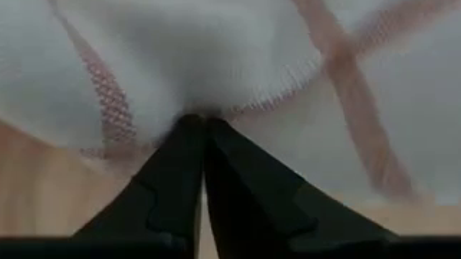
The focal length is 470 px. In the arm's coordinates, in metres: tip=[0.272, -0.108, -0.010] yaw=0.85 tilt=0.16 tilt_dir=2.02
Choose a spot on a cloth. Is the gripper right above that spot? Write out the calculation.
Cloth: at (188, 59)
Where the gripper would land: (204, 143)
Error right in the picture ≈ -0.004 m
Error up in the picture ≈ 0.022 m
Picture right, in the arm's axes = (cos(yaw), sin(yaw)) = (cos(0.85), sin(0.85)) = (0.660, 0.751)
Picture up, in the arm's axes = (-sin(yaw), cos(yaw)) = (-0.751, 0.660)
Move = error right · picture right + error up · picture up = -0.004 · (0.660, 0.751) + 0.022 · (-0.751, 0.660) = (-0.019, 0.012) m
Goal = tip + move = (0.272, -0.108) + (-0.019, 0.012) = (0.253, -0.096) m
Length of the move = √((-0.019)² + 0.012²) = 0.022 m
Lined up (within 0.02 m)? 0.022 ≥ 0.02, so no
